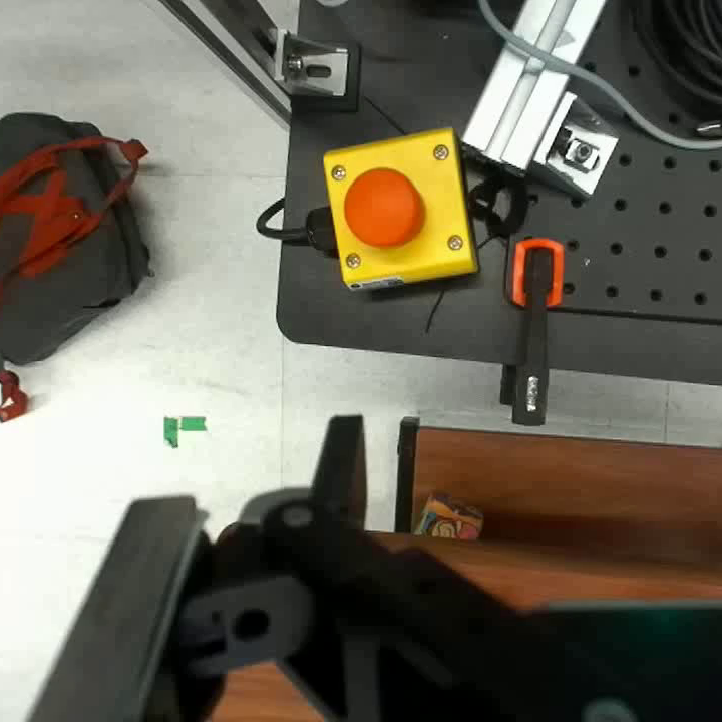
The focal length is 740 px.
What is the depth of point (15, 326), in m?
1.170
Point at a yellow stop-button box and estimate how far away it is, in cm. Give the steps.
Position in the image: (401, 210)
Edges: (388, 140), (411, 282)
Size in pixels = √((411 − 388)² + (282 − 140)²) = 144 px
True size ≈ 8.1 cm
Distance from the camera = focal length × true size ÷ size in pixels = 740 × 8.1 ÷ 144 = 41.6 cm
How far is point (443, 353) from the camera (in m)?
0.471
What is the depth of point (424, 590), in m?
0.090
